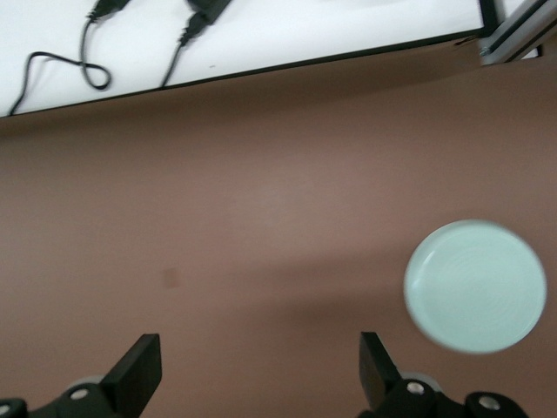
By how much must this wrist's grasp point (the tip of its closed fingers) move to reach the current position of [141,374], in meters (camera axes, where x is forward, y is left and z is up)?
(-0.035, 0.044, 0.000)

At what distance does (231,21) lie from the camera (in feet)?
1.673

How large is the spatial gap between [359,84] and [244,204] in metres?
0.237

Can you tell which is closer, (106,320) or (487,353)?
(487,353)

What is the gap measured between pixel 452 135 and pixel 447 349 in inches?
11.68

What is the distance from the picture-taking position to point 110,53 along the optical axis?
1.725 feet

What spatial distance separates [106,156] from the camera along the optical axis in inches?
20.34

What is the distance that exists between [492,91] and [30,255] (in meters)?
0.728

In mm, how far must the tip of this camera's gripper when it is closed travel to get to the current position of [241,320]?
340

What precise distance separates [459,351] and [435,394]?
16.78 inches

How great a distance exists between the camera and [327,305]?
0.477m

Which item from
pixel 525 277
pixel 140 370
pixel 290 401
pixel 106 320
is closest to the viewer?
pixel 140 370

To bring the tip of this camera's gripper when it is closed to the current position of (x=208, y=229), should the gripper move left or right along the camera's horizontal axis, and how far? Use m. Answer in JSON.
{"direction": "left", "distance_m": 0.097}

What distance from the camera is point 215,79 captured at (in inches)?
20.06

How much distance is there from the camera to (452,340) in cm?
44.5

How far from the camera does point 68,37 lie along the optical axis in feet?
1.748

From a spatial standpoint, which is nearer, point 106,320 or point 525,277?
point 525,277

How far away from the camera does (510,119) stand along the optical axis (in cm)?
46.0

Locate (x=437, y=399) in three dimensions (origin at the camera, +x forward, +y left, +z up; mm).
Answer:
(100, -47, -56)

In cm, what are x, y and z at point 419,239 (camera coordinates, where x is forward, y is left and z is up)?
(46.9, -19.2, -3.8)

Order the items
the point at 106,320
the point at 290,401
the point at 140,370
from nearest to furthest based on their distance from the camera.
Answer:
the point at 140,370 → the point at 290,401 → the point at 106,320

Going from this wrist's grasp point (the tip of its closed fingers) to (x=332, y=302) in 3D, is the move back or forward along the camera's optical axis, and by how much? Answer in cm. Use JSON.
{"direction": "forward", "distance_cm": 31.2}

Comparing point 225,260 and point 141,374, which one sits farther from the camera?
point 225,260

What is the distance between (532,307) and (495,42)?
1.163ft

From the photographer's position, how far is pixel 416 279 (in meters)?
0.450

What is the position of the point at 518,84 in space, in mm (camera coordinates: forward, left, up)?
(460, -326, 176)

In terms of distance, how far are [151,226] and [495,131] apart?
510mm
